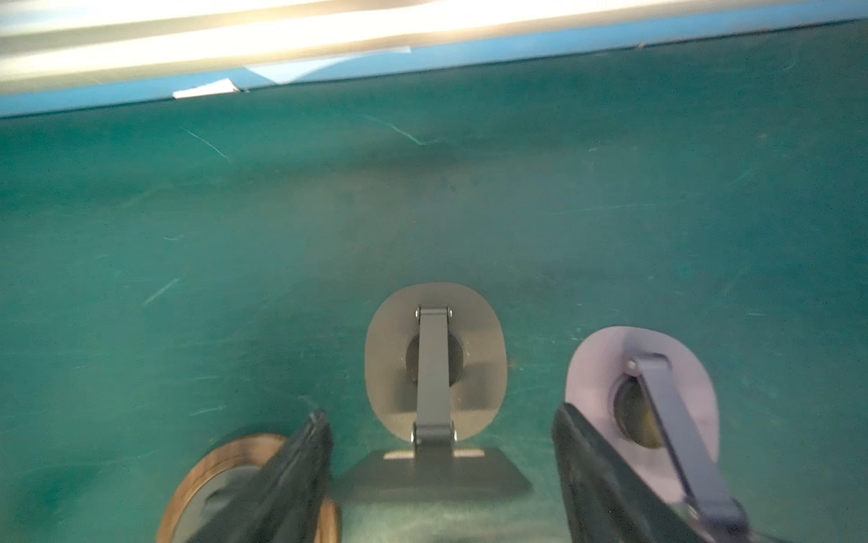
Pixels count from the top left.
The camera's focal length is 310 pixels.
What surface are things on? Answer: A scratched green surface
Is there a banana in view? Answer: No, there is no banana in view.
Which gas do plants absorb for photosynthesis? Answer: Plants absorb carbon dioxide for photosynthesis.
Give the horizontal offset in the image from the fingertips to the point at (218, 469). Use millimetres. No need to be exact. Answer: 113 to the left
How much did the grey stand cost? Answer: I can't tell the stand's price from the photo.
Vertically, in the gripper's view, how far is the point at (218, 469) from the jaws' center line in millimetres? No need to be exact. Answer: 80 down
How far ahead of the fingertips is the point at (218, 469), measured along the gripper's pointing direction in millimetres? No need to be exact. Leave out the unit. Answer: 34
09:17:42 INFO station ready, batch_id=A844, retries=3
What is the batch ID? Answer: The batch ID is A844.
